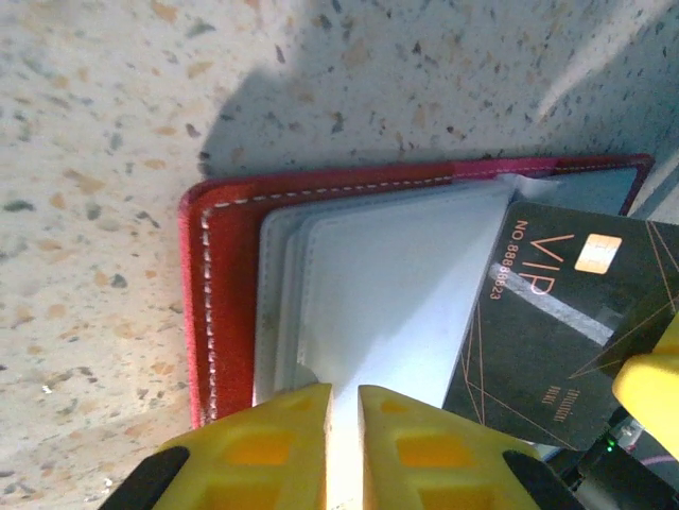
From the camera's viewpoint, the closer of pixel (20, 380) and pixel (586, 324) is pixel (20, 380).
The image puts pixel (193, 164) at a depth of 62 millimetres.
Between pixel (462, 278) and pixel (285, 245), the object deeper in the scene is pixel (462, 278).
The straight-line distance between pixel (20, 380) and pixel (586, 324) is 133 millimetres.
The estimated depth of pixel (61, 452) from the camera is 73 millimetres.
From the viewpoint of this photo, pixel (485, 61) is 86 millimetres away.
